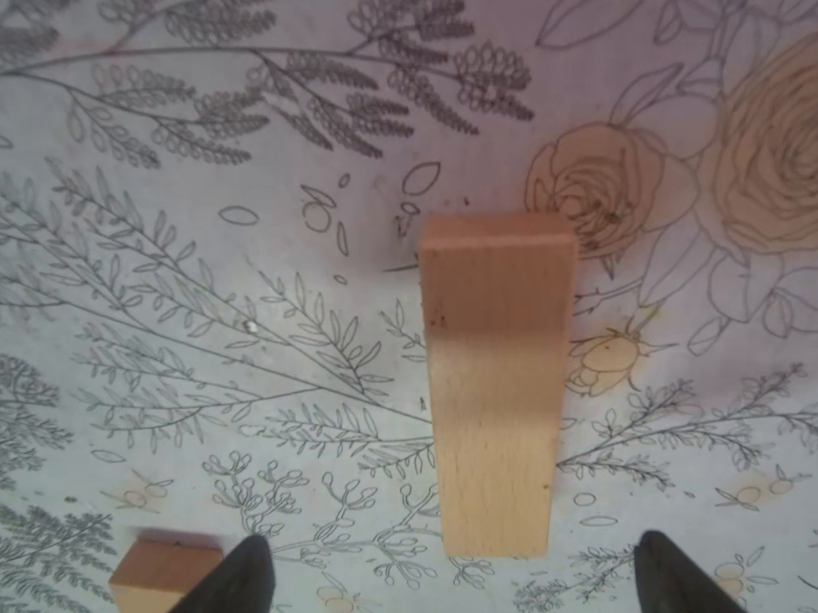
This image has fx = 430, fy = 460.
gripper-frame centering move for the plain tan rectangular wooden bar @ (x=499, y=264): Right 0.01 metres / up 0.06 metres.
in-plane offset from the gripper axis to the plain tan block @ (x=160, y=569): Left 0.10 metres / down 0.05 metres.
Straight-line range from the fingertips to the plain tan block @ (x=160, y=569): 0.11 metres.
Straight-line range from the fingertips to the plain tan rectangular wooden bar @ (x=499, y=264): 0.06 metres.
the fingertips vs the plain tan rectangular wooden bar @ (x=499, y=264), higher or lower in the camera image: Lower.
